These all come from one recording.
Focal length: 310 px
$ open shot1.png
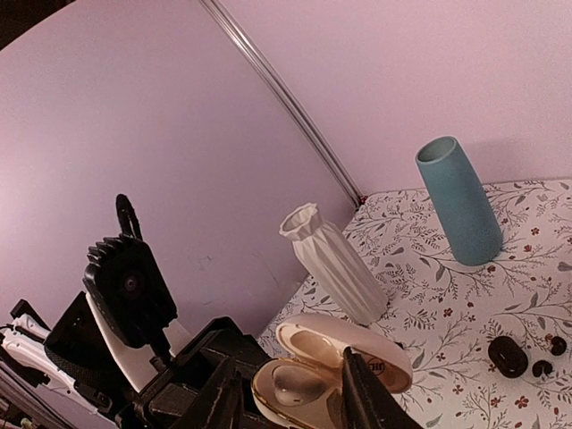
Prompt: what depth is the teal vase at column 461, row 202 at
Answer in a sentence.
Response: In this image, the depth of the teal vase at column 461, row 202 is roughly 15.6 inches.

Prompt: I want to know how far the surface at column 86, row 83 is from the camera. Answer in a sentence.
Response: The camera's distance to the surface at column 86, row 83 comes out to 21.5 inches.

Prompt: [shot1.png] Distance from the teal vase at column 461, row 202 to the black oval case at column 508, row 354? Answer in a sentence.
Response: The estimated distance from the teal vase at column 461, row 202 to the black oval case at column 508, row 354 is 8.9 inches.

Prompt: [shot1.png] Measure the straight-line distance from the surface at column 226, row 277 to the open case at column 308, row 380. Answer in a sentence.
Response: Between the surface at column 226, row 277 and the open case at column 308, row 380, the distance is 25.8 inches.

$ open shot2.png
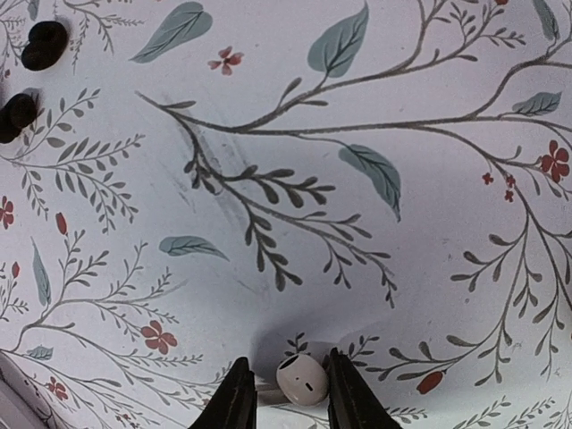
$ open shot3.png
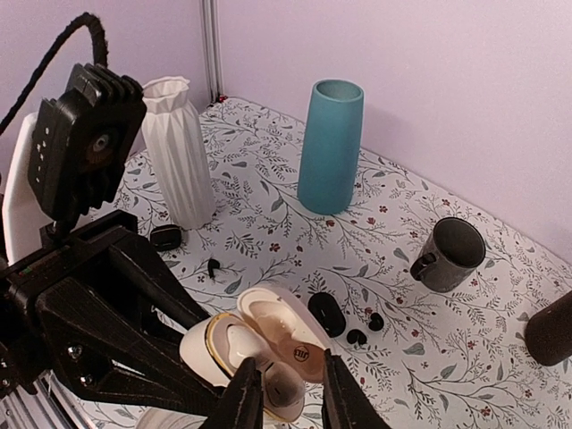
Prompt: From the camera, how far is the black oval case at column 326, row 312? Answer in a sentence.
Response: Seen from the camera, the black oval case at column 326, row 312 lies at a depth of 15.2 inches.

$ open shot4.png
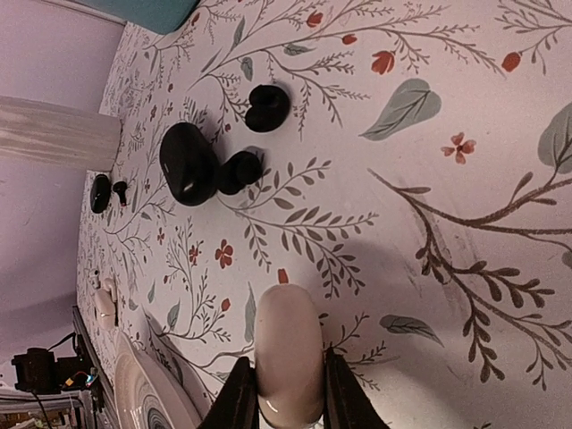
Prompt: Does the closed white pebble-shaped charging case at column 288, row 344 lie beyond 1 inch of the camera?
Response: Yes

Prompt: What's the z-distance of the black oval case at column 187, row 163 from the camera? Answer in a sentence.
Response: The depth of the black oval case at column 187, row 163 is 6.6 inches.

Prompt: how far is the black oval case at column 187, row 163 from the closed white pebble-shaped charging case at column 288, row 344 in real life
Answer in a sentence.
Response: Taking depth into account, the closed white pebble-shaped charging case at column 288, row 344 and the black oval case at column 187, row 163 are 4.8 inches apart.

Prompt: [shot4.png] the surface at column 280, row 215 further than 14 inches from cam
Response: No

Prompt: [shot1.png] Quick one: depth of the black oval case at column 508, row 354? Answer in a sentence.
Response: The image puts the black oval case at column 508, row 354 at a depth of 11.2 inches.

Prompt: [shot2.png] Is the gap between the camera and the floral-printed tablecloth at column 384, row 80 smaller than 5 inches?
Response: Yes

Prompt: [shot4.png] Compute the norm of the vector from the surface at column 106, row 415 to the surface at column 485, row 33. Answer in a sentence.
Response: The Euclidean distance from the surface at column 106, row 415 to the surface at column 485, row 33 measures 25.5 inches.

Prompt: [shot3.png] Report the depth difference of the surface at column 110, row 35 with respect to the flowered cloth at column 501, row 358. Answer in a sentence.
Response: The camera's distance to the surface at column 110, row 35 is greater than its distance to the flowered cloth at column 501, row 358 by 5.1 inches.

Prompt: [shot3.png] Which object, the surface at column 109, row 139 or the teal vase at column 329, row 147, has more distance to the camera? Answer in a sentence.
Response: Of the surface at column 109, row 139 and the teal vase at column 329, row 147, the camera is farther from the teal vase at column 329, row 147.

